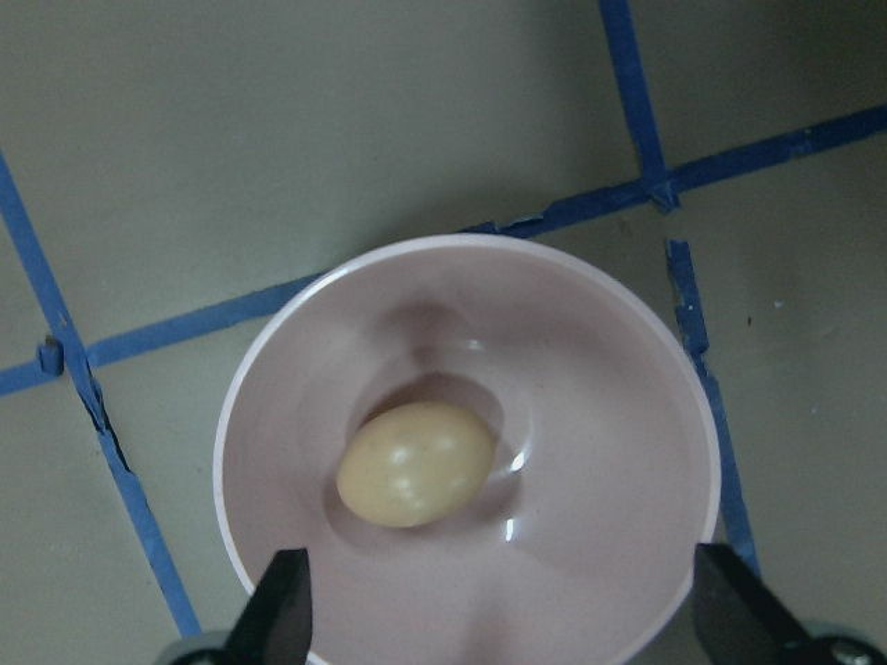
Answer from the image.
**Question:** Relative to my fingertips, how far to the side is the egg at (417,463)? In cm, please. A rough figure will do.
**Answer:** About 2 centimeters left.

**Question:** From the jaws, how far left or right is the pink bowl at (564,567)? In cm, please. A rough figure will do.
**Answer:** Something like 3 centimeters right.

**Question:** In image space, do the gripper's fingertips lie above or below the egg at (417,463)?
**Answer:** The gripper's fingertips appear below the egg at (417,463) in the photo.

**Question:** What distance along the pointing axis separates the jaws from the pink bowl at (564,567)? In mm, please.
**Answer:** 64 millimeters more.

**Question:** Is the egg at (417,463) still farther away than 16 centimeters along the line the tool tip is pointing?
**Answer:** Nope

